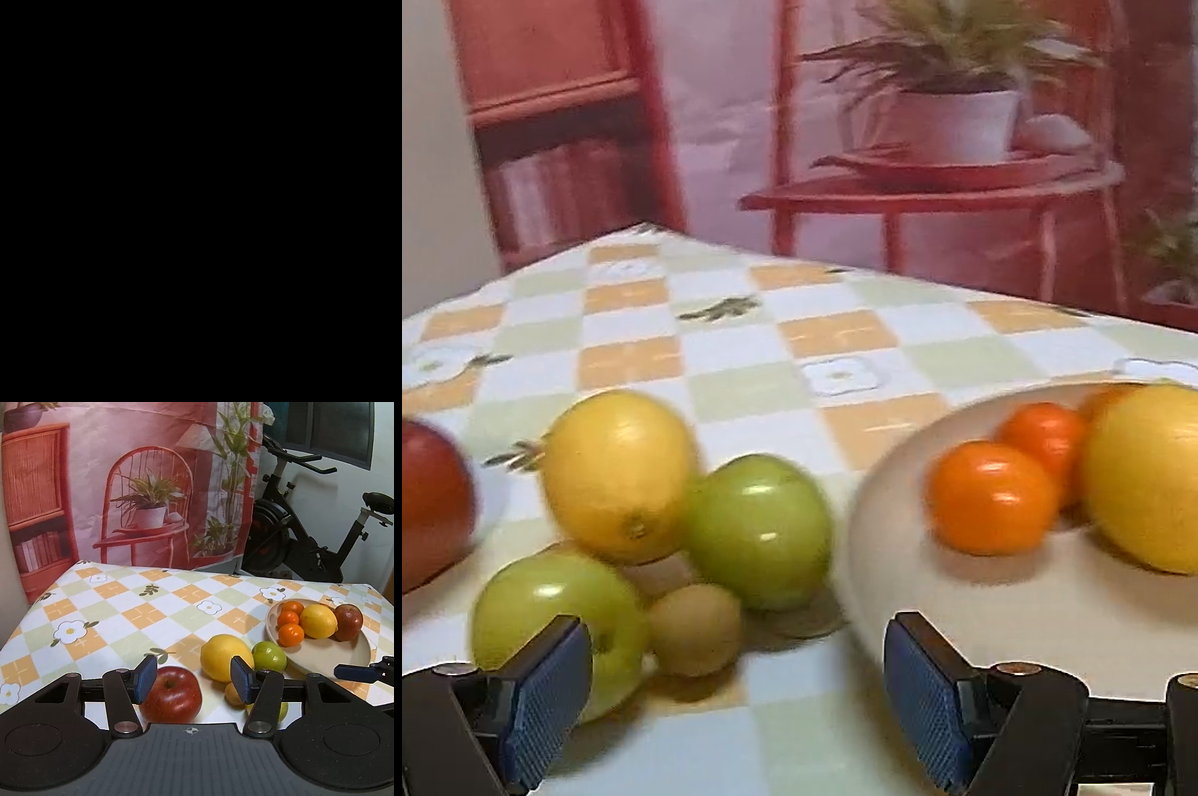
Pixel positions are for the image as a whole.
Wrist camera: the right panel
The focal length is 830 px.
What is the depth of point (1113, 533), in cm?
22.9
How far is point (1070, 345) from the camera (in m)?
0.398
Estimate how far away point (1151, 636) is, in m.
0.211
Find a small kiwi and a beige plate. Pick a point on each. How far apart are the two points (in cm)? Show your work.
Small kiwi: at (695, 631), depth: about 22.0 cm
Beige plate: at (1098, 616), depth: about 22.2 cm
Offset in the image plane: about 11.7 cm
Depth offset = 22.2 - 22.0 = 0.2 cm
Distance = sqrt(offset in the image plane^2 + depth offset^2) = sqrt(11.7^2 + 0.2^2) = 11.7 cm
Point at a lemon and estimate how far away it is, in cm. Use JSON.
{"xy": [617, 475], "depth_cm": 25.1}
